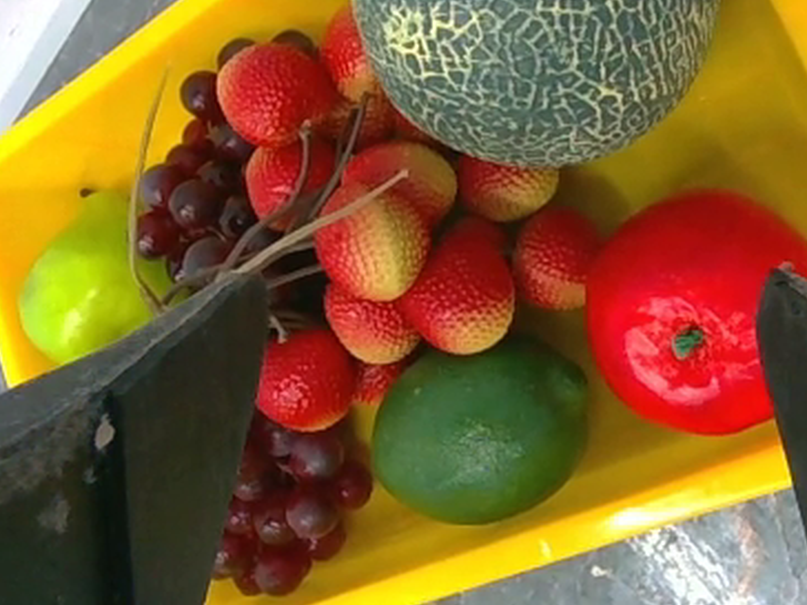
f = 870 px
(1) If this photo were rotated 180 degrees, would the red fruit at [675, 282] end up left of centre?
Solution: yes
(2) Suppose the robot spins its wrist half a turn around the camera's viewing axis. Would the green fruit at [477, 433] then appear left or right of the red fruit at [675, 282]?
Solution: right
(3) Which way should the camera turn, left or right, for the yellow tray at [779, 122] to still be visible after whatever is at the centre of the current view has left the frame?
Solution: right
